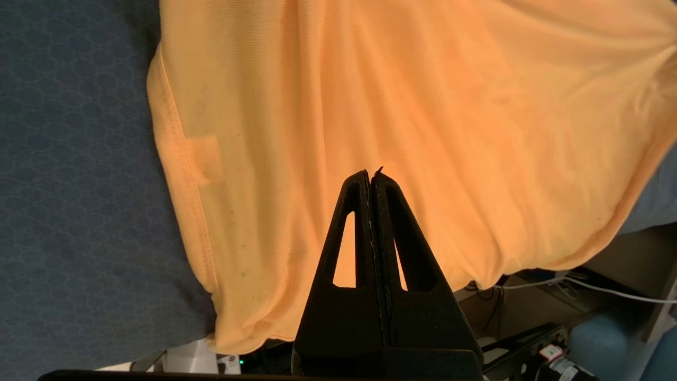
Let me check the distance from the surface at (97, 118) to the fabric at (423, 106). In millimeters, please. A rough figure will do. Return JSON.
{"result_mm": 177}
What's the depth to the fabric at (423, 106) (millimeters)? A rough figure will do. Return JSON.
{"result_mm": 222}
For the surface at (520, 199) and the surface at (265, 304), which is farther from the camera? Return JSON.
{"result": "surface at (520, 199)"}
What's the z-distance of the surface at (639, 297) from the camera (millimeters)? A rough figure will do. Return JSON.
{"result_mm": 1153}
